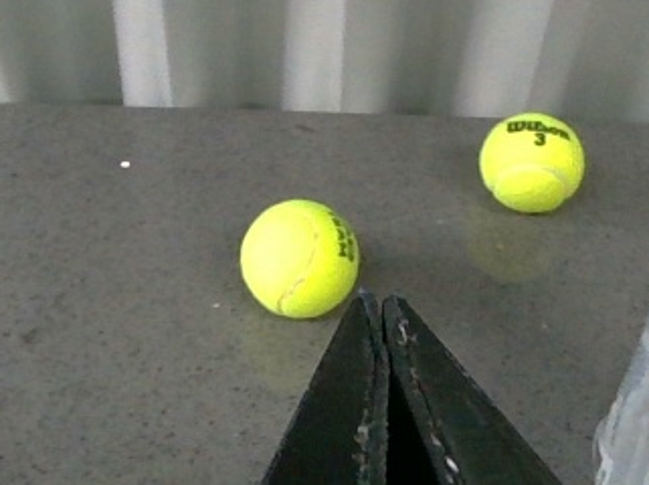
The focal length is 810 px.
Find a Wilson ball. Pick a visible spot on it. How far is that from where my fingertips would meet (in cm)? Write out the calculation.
Where the fingertips would meet: at (361, 329), depth ~ 10.2 cm
Wilson ball: at (298, 249), depth ~ 44.0 cm
Ahead = object depth - fingertip depth = 44.0 - 10.2 = 33.8 cm
Right of the fingertips ~ -0.5 cm
Down from the fingertips ~ 2.8 cm
Total distance = sqrt(ahead**2 + right**2 + down**2) = sqrt(33.8**2 + (-0.5)**2 + 2.8**2) = 33.9 cm
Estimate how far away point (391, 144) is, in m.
0.637
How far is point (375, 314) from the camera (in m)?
0.094
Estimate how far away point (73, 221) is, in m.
0.535
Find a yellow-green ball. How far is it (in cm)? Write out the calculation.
Pixel: (530, 156)
Edges: (480, 163), (583, 163)
Size in the image = 583 - 480 = 103 px
Real size ~ 6.8 cm
Depth = focal length * real size / size in the image = 810 * 6.8 / 103 = 53.5 cm
